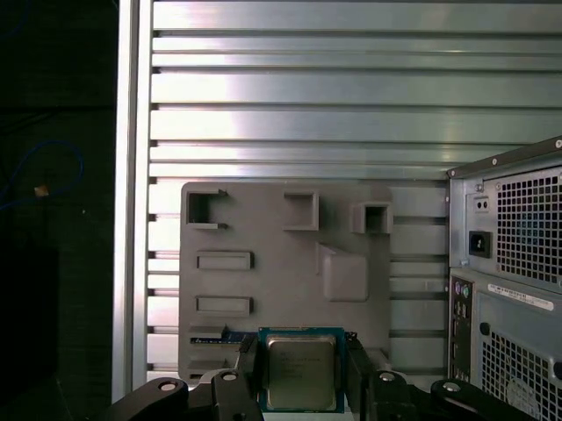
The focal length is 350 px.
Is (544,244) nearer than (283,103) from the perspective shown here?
Yes

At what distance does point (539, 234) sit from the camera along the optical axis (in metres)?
0.247

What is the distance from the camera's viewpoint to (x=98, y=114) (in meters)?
1.229

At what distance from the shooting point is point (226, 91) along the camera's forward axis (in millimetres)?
371

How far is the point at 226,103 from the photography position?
371 millimetres

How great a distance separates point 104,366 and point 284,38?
4.163 ft

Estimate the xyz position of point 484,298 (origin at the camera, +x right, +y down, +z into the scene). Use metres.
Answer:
(0.174, 0.072, 0.294)

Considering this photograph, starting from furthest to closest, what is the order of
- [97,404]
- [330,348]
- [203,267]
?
1. [97,404]
2. [203,267]
3. [330,348]

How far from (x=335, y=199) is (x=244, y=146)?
0.368ft

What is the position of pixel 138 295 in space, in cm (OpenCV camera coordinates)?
(-15.3, 8.6, 36.9)

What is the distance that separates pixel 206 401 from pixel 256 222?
263 mm

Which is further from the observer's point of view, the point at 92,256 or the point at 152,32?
the point at 92,256

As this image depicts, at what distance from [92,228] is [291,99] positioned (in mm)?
1100

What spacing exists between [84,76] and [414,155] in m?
1.285

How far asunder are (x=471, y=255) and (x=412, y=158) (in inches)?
4.50

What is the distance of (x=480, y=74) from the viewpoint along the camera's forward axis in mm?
366

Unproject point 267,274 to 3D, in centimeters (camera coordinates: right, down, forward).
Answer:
(-1.4, 6.2, 36.0)

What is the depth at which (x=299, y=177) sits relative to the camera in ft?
1.209

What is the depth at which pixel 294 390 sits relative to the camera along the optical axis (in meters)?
0.149

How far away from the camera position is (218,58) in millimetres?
371

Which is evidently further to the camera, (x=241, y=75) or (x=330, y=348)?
(x=241, y=75)

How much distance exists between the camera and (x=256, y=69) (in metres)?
0.371

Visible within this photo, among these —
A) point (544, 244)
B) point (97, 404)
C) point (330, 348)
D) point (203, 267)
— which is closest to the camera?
point (330, 348)
